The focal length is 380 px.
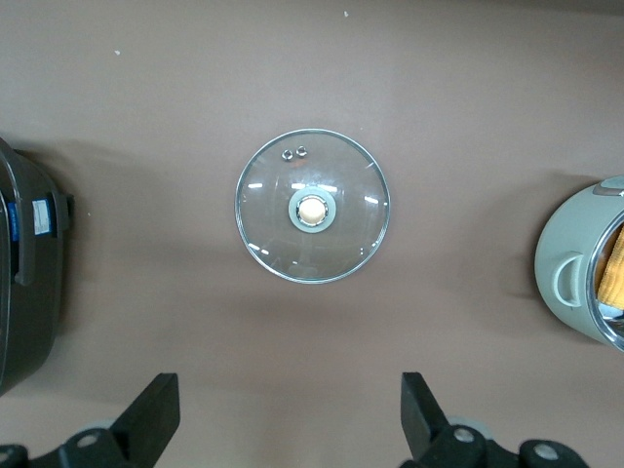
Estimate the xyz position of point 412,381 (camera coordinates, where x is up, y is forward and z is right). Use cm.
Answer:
(-5.5, 14.5, 3.8)

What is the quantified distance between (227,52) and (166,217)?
0.266 metres

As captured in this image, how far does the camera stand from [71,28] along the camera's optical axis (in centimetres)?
54.5

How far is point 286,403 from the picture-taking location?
63.8cm

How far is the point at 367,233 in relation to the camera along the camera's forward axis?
599 millimetres

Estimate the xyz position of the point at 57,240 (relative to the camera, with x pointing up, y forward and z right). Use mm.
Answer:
(-3, 532, -366)

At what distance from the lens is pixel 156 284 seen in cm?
60.3

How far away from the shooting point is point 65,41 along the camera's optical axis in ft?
1.794

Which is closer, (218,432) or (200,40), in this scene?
(200,40)

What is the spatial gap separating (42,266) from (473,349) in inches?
26.12

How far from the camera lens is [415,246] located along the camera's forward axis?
604 mm

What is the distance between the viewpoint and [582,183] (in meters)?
0.595

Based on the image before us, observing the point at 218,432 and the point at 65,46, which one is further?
the point at 218,432

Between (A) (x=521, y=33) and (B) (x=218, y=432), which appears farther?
(B) (x=218, y=432)

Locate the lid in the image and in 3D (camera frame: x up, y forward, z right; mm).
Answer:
(312, 207), at (47, 574, -4)

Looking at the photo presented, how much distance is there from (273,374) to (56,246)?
1.252ft

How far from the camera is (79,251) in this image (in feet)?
1.944

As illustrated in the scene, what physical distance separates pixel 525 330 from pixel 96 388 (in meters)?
0.725
